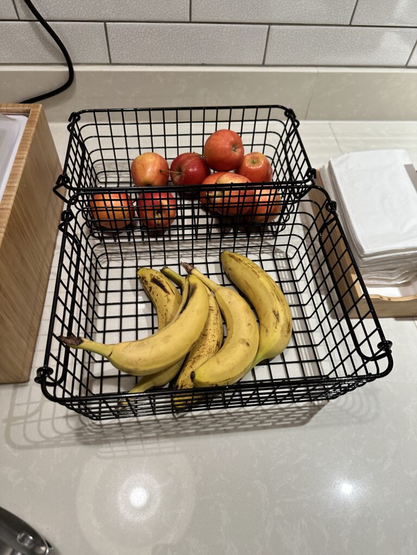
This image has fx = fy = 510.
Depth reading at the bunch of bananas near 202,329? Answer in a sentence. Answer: It's 55.2 centimeters away.
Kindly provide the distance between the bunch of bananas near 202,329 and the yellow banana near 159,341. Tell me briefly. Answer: Around 5.8 centimeters, point to point.
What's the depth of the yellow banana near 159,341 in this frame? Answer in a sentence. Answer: It's 51.3 centimeters away.
